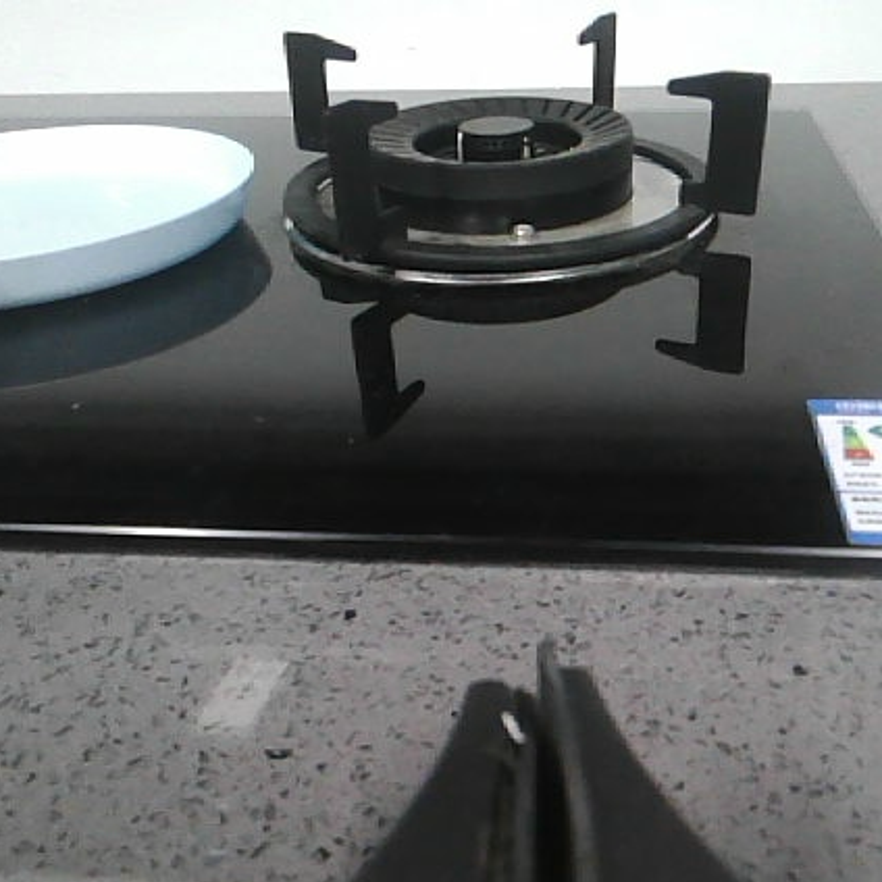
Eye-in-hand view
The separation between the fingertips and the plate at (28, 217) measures 40.2 cm.
